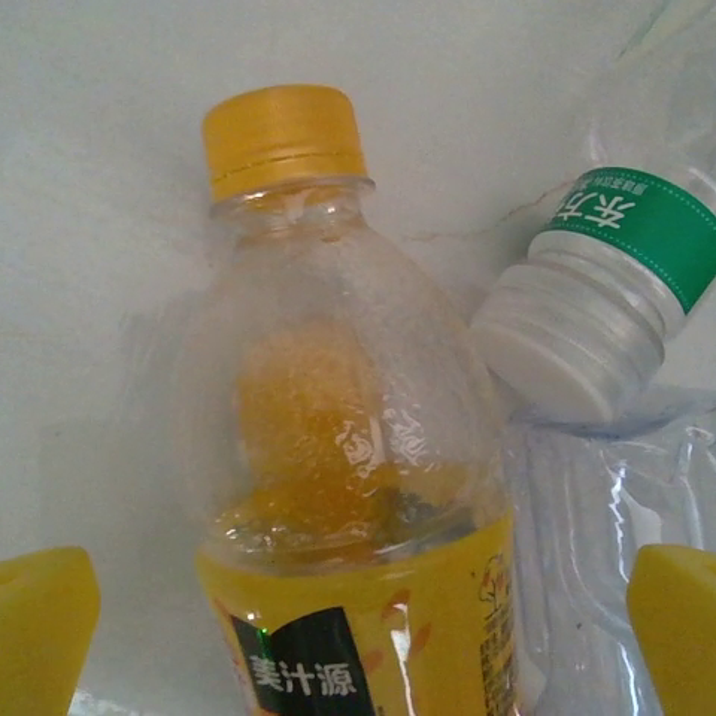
> Which way do you tap the green-labelled bottle at (651, 224), left or right in this view, to close the gap between it and the orange-juice bottle at (352, 448)?
left
> Does the green-labelled bottle at (651, 224) lie within pixel columns width / 2 to width?
yes
